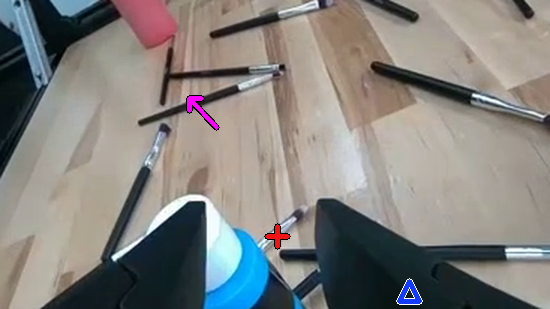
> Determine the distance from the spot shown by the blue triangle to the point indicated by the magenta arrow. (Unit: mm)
388
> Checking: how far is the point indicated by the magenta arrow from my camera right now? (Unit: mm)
437
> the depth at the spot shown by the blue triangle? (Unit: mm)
68
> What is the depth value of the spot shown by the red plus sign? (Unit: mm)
276
